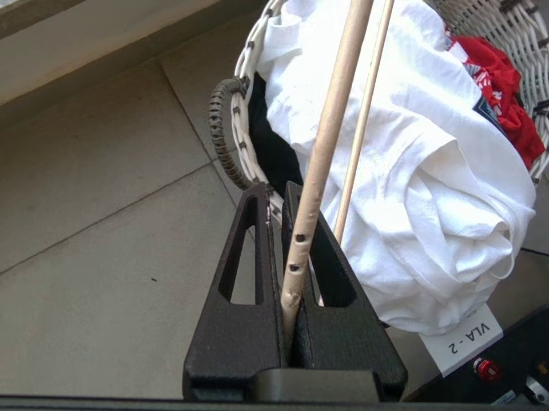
From the viewpoint of this photo, the spot at x=187, y=251 is 29 inches away.
Straight-line distance, the spot at x=404, y=306 to the spot at x=528, y=289: 9 inches.
Of the spot at x=404, y=306 and the spot at x=104, y=64, the shallower in depth is the spot at x=404, y=306.
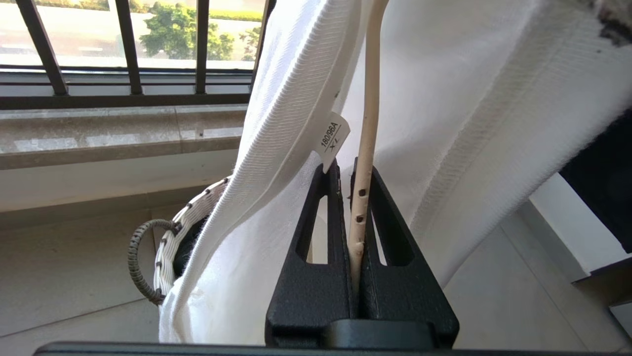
From the viewpoint of this photo, the spot at x=550, y=304 is 47 inches away.
Straight-line distance, the spot at x=522, y=313 to the spot at x=94, y=101: 56 inches.
Of the spot at x=522, y=313 and the spot at x=94, y=101, the shallower in depth is the spot at x=94, y=101.
